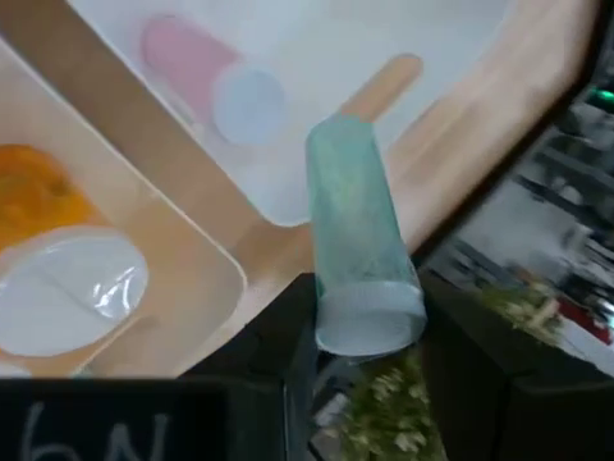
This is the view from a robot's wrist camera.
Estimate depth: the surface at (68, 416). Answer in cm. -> Maybe 3.5 cm.
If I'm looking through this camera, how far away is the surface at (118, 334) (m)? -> 0.253 m, roughly.
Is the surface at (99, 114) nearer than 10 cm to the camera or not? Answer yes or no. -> no
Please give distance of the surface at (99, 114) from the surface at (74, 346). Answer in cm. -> Around 9.2 cm, point to point.
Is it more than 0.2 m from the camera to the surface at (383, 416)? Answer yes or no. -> yes
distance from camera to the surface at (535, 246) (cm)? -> Roughly 260.8 cm.
